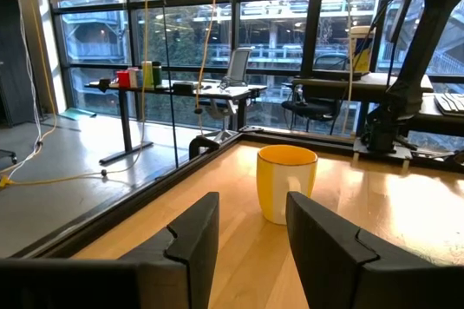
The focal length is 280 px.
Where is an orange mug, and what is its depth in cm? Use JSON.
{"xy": [284, 180], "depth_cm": 37.9}
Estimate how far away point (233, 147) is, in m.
0.769
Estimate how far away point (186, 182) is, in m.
0.555
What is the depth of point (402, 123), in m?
0.655
